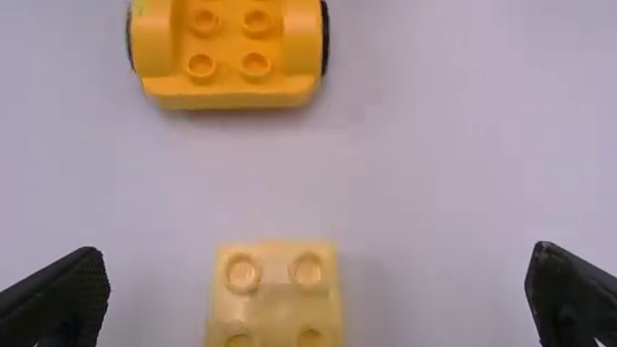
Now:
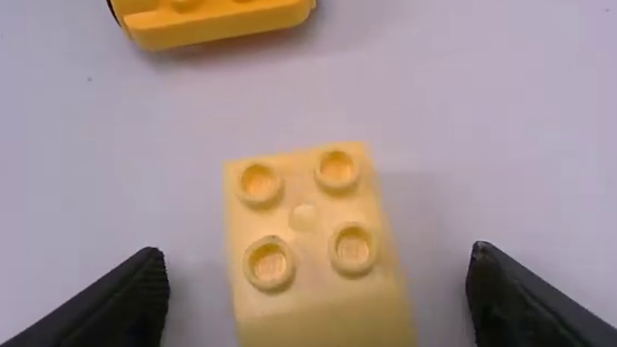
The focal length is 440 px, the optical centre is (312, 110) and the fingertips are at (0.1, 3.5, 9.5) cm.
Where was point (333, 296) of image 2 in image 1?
out of view
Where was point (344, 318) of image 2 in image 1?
out of view
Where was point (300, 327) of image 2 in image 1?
out of view
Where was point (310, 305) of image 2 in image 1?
out of view
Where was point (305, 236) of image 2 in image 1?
[273, 328]
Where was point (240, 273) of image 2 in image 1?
out of view
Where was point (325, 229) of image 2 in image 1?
[291, 324]
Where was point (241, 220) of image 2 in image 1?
[223, 305]
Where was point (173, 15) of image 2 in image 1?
[188, 84]
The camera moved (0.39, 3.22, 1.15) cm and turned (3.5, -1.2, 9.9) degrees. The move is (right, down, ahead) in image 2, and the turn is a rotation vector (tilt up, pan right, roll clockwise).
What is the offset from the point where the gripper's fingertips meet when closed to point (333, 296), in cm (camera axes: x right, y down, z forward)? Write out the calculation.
Same point in image 1: out of view, so can't triangulate
Depth by eye ≈ 7.9 cm
Right of the camera = (x - centre x) × depth / focal length = (333 - 312) × 7.9 / 440 = 0.4 cm
Down from the camera = (y - centre y) × depth / focal length = (296 - 110) × 7.9 / 440 = 3.3 cm
From the fingertips = (right, down, depth) - fingertips = (0.4, 3.3, 7.9) - (0.1, 3.5, 9.5) = (0.3, -0.2, -1.6) cm
Is that point where the fingertips would close? yes
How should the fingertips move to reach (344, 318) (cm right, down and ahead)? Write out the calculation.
Same point in image 1: out of view, so can't triangulate
Depth by eye ≈ 7.9 cm
Right of the camera = (x - centre x) × depth / focal length = (344 - 312) × 7.9 / 440 = 0.6 cm
Down from the camera = (y - centre y) × depth / focal length = (318 - 110) × 7.9 / 440 = 3.7 cm
From the fingertips = (right, down, depth) - fingertips = (0.6, 3.7, 7.9) - (0.1, 3.5, 9.5) = (0.5, 0.2, -1.6) cm
Is that point where the fingertips would close? yes
